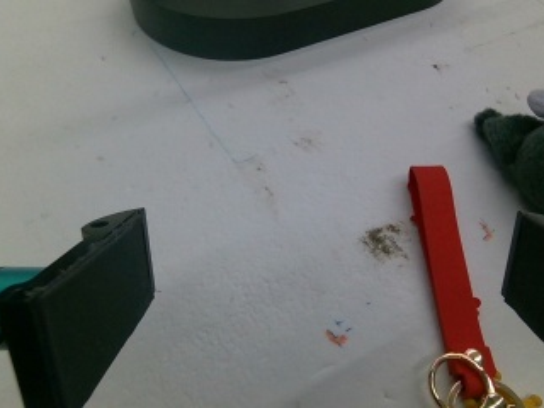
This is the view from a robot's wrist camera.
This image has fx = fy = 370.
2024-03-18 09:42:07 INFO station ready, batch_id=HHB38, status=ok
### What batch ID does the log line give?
The batch ID in the log line is HHB38.

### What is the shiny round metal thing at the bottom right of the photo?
It is a metal key ring.

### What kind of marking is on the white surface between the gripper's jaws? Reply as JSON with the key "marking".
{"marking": "dirty smudges and specks"}

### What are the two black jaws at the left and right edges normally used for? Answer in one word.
Gripping

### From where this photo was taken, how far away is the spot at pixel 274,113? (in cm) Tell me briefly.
Roughly 22.6 centimetres.

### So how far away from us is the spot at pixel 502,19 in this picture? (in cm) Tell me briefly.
Estimated at 30.5 centimetres.

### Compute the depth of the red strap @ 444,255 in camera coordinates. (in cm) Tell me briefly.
Approximately 16.7 centimetres.

